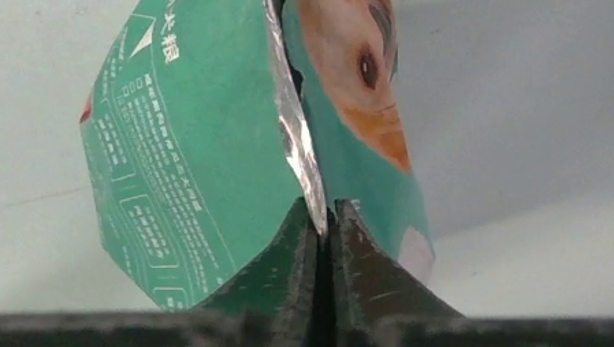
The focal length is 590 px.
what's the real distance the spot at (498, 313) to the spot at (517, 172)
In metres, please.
Roughly 0.126 m in a straight line.
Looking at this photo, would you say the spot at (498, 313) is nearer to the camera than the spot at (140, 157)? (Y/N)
N
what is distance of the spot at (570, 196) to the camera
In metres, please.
The spot at (570, 196) sits about 0.536 m away.
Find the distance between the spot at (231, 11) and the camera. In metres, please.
Somewhere near 0.154 m.
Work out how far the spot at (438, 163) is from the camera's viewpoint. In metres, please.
Roughly 0.509 m from the viewpoint.
